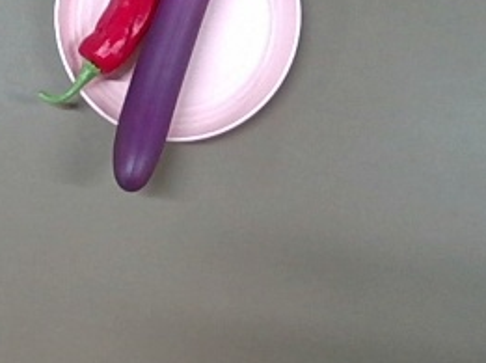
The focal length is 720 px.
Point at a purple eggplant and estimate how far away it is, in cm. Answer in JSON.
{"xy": [149, 103], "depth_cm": 55.3}
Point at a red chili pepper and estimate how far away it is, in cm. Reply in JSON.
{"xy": [125, 19], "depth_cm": 56.3}
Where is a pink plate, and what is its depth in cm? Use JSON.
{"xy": [244, 51], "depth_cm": 59.8}
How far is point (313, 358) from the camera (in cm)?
63.7
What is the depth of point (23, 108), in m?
0.61
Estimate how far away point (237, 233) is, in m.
0.62
